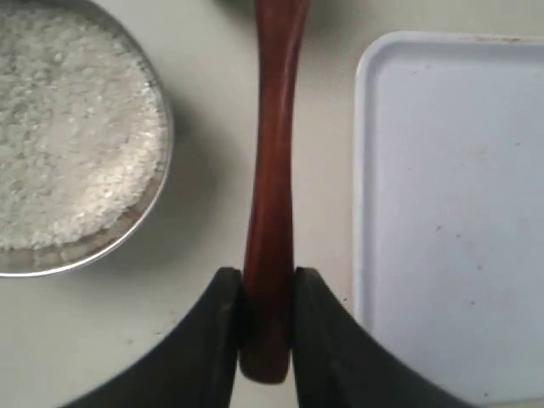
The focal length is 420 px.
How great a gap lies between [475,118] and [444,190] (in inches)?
2.12

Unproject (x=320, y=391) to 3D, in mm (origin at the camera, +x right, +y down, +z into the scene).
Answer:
(8, 35, 72)

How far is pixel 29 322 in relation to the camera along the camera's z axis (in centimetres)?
26.4

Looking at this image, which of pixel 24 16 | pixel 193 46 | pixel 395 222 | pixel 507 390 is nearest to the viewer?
pixel 24 16

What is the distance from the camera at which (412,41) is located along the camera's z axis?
0.271 meters

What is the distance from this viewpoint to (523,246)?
1.009ft

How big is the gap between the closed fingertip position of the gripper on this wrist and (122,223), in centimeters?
11.9

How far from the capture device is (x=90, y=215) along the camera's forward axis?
0.218 metres

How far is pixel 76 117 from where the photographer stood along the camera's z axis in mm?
216

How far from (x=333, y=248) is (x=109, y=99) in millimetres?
169

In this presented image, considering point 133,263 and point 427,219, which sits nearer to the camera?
point 133,263

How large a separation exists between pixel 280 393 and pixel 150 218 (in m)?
0.151

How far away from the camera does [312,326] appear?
0.085 meters

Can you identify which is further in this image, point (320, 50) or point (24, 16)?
point (320, 50)

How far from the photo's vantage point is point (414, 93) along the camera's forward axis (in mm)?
284

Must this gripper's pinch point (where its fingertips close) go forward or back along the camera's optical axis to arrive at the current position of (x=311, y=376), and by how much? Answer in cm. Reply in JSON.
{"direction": "back", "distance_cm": 3.7}

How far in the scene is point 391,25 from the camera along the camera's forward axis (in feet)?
0.913

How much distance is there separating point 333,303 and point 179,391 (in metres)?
0.043

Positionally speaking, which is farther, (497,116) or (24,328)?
(497,116)

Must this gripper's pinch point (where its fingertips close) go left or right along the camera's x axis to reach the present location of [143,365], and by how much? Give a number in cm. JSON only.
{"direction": "left", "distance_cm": 2.1}

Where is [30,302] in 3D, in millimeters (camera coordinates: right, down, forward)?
(-150, 72, 263)

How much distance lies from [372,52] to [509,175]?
0.440ft

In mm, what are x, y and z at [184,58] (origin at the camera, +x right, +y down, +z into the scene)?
(-54, -79, 261)

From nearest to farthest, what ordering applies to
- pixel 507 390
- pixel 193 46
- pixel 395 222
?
pixel 193 46, pixel 395 222, pixel 507 390

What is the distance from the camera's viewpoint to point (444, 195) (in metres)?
0.294

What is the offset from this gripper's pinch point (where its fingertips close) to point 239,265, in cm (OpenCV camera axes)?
(-2.1, 2.1, 15.9)

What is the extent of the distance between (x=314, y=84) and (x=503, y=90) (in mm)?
134
